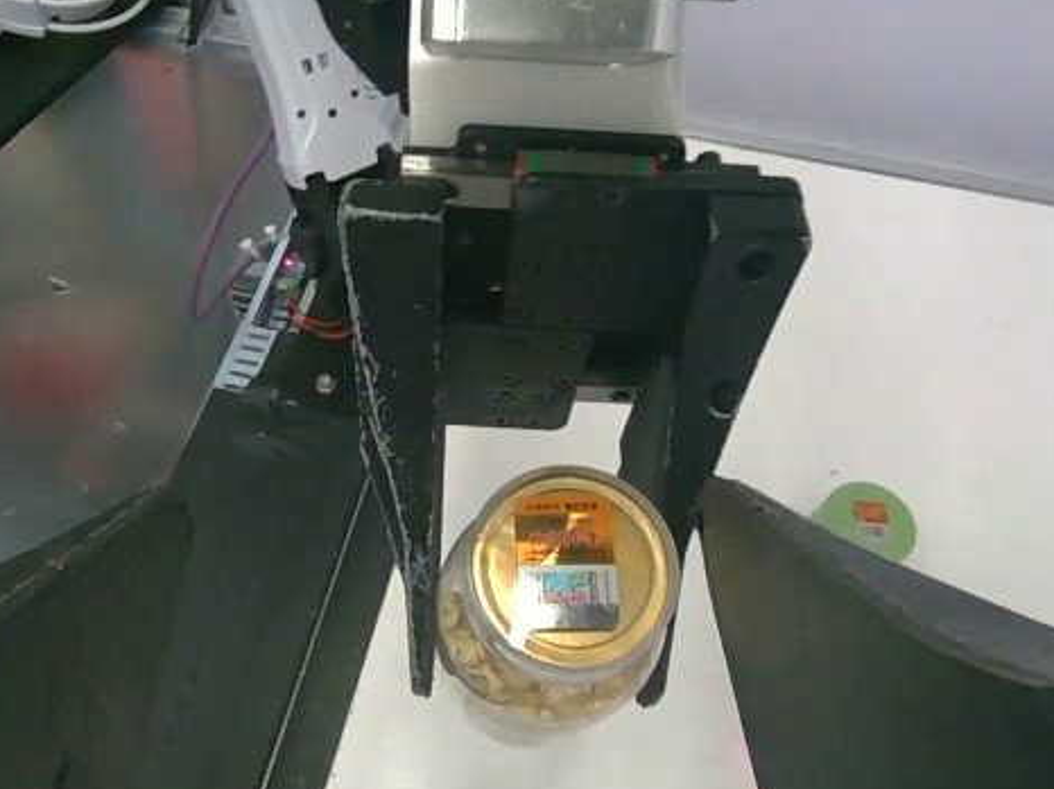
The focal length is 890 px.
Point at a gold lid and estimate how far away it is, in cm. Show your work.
Pixel: (634, 536)
Opposite edges: (509, 489), (638, 647)
Size in the image = √((638 − 509)² + (647 − 489)²) = 204 px
Actual size ≈ 3.7 cm
Depth = focal length × actual size / size in the image = 890 × 3.7 / 204 = 16.1 cm
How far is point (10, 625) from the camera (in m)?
0.089
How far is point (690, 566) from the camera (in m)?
0.566
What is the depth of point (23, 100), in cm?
75.9
